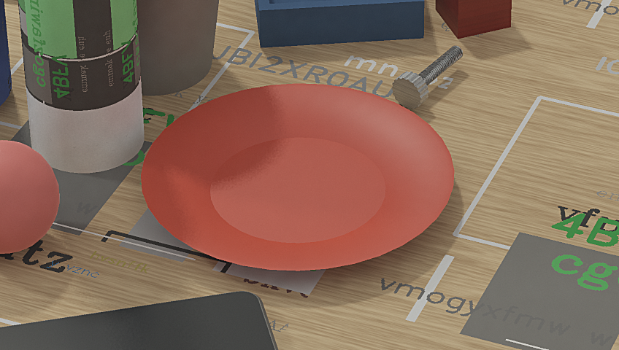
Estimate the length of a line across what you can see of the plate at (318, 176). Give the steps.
Actual size ≈ 16.0 cm
Edges: (141, 176), (453, 176)
Size in the image = 453 − 141 = 312 px
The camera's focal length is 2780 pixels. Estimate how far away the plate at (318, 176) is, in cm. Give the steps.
Depth = focal length × actual size / size in the image = 2780 × 16.0 / 312 = 142.6 cm
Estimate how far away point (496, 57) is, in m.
1.53
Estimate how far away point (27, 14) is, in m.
1.40
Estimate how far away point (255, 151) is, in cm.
145.5
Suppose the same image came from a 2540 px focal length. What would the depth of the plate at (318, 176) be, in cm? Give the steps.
Depth = focal length × actual size / size in the image = 2540 × 16.0 / 312 = 130.3 cm
